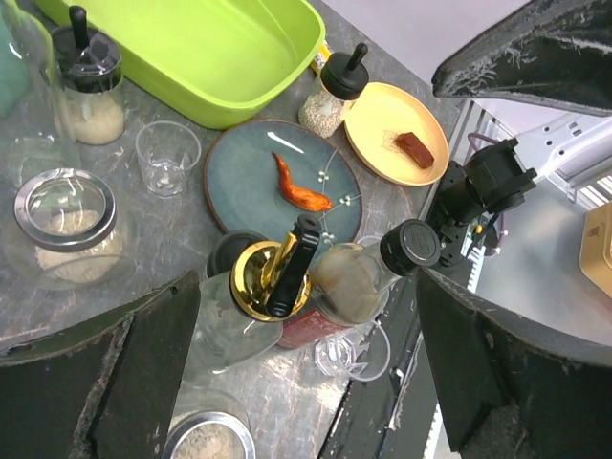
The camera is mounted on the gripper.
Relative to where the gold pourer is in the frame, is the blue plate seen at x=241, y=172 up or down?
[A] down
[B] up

[B]

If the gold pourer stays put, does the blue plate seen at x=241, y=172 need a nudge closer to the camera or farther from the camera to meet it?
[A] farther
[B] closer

[B]

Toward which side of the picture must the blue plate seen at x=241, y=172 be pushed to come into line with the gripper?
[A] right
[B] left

[A]

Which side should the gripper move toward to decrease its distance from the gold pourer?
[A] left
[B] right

[A]

